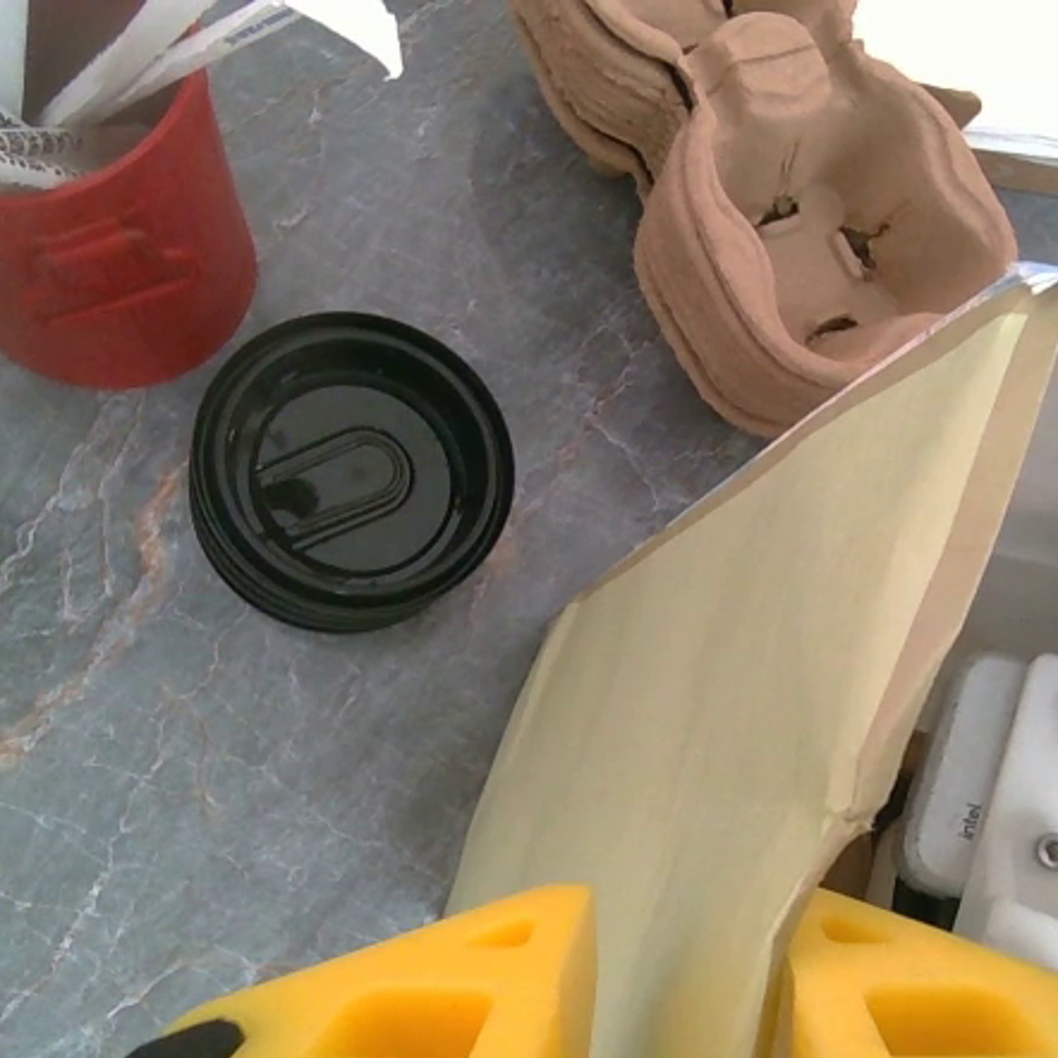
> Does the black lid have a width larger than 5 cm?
Yes
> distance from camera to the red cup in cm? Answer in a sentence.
From the lens, the red cup is about 24.1 cm away.
